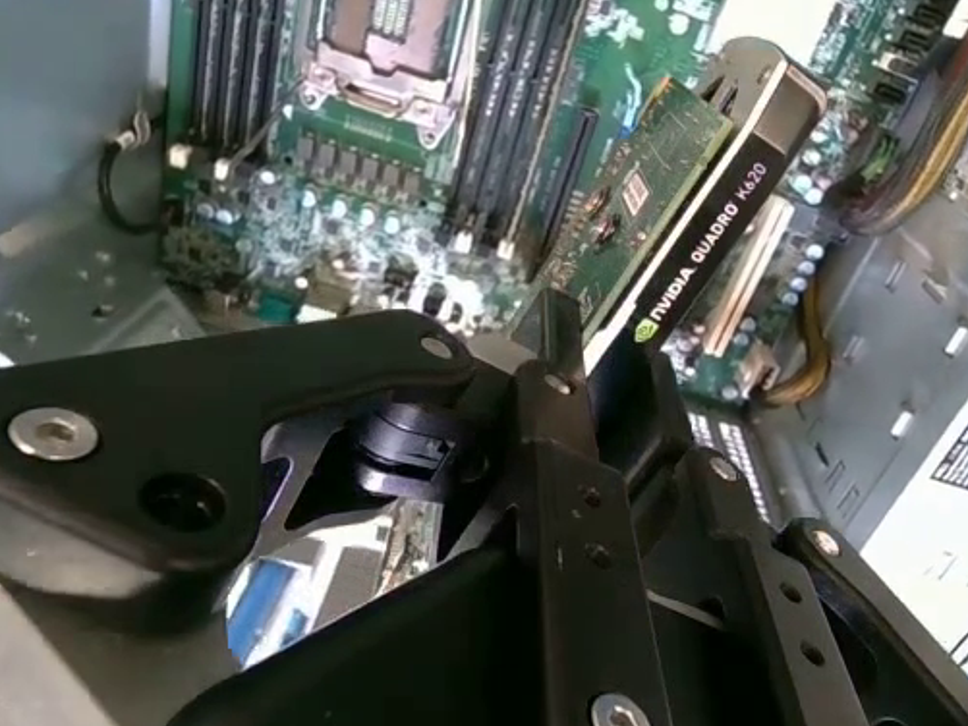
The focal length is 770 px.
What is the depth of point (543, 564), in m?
0.077
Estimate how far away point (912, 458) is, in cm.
28.5
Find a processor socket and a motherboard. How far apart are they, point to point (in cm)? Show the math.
Processor socket: at (398, 24), depth ≈ 33.2 cm
Motherboard: at (402, 107), depth ≈ 34.9 cm
Offset across the image ≈ 3.1 cm
Depth offset = 34.9 - 33.2 = 1.7 cm
Total distance = √(offset across the image² + depth offset²) = √(3.1² + 1.7²) = 3.5 cm
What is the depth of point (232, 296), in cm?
39.8
